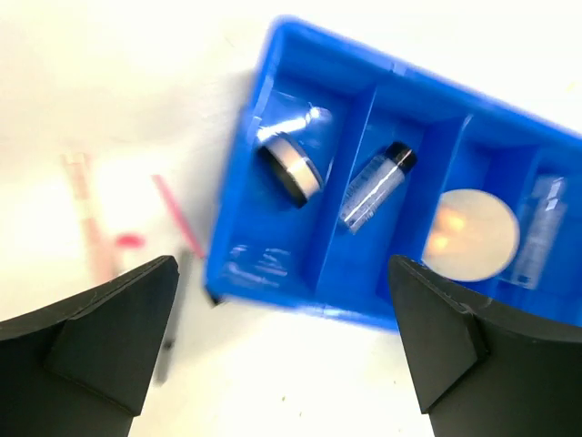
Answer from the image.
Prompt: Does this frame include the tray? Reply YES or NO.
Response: YES

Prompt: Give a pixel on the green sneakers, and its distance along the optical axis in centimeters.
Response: I can't tell, because I don't see any green sneakers.

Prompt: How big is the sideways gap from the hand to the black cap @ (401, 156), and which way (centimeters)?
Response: It's 10.4 centimetres right.

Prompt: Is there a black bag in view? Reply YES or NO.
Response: NO

